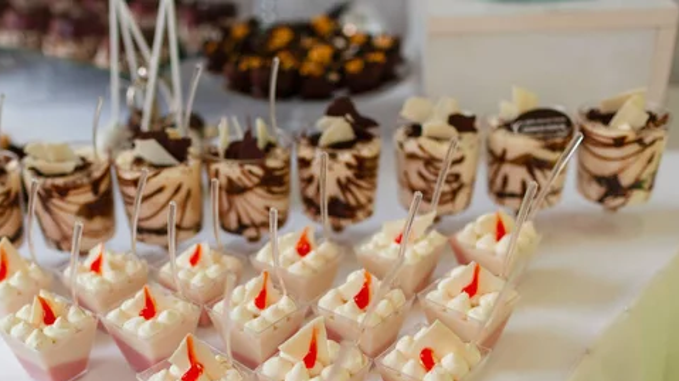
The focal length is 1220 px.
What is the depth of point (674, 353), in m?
0.75
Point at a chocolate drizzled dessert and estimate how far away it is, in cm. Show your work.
Position in the image: (343, 165)
Endpoints: (336, 230), (345, 97)
Span in pixels = sqrt((345 - 336)^2 + (230 - 97)^2) = 133 px
Real span ≈ 8.2 cm
Depth = focal length * real span / span in pixels = 1220 * 8.2 / 133 = 75.2 cm
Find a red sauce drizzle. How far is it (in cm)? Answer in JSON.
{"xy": [193, 366], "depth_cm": 60.6}
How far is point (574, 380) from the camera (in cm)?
63.9
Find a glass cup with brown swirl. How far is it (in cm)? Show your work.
Position in the image: (253, 189)
Endpoints: (240, 235), (271, 140)
Span in pixels = sqrt((271 - 240)^2 + (235 - 140)^2) = 100 px
Real span ≈ 6.1 cm
Depth = focal length * real span / span in pixels = 1220 * 6.1 / 100 = 74.4 cm
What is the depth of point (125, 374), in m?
0.67
